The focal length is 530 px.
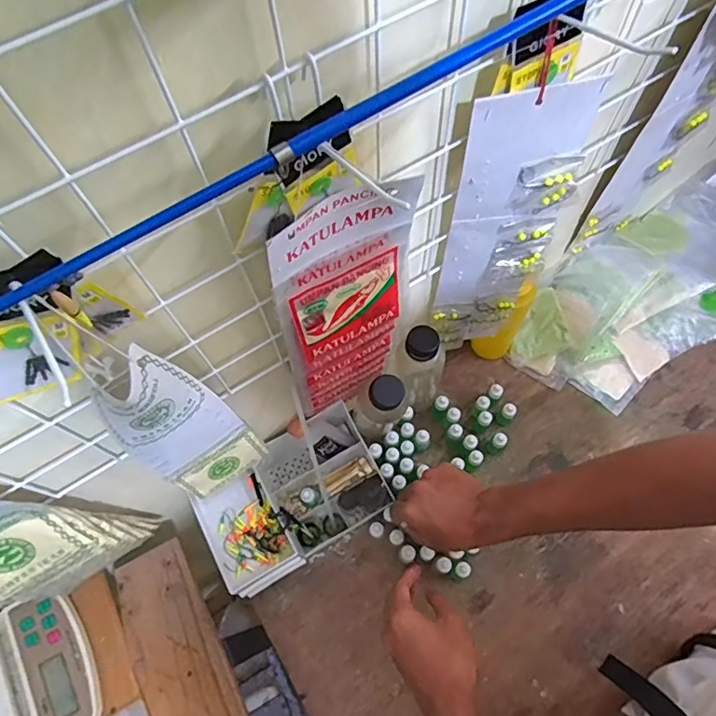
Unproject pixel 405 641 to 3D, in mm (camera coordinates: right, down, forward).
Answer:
(46, 277, 514)

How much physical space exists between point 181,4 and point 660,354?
0.791 m

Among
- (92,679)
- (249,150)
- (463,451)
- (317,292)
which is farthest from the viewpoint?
(463,451)

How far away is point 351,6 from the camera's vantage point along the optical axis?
0.269 metres

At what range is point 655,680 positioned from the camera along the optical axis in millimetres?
577

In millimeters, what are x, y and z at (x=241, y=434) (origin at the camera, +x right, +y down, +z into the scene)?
(-125, 83, 567)

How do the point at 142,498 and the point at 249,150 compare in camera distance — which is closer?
the point at 249,150

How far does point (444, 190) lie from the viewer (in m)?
0.455

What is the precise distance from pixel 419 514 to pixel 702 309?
0.547m

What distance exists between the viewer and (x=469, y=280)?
569mm

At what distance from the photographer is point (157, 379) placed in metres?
0.376

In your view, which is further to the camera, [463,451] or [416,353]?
[463,451]

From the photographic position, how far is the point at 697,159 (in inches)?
32.48

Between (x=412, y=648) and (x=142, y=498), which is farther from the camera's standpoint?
(x=142, y=498)

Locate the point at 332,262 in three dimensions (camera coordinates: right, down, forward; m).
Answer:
(-0.019, -0.072, 0.397)

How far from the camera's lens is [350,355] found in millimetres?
527

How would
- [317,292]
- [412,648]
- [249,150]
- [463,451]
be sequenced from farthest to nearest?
[463,451]
[412,648]
[317,292]
[249,150]

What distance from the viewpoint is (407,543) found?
0.676 meters

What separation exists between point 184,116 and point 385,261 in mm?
207

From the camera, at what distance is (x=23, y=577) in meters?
0.457

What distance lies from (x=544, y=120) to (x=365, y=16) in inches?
6.75

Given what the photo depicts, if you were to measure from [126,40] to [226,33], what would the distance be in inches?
1.81

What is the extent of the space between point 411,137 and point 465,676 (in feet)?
1.572
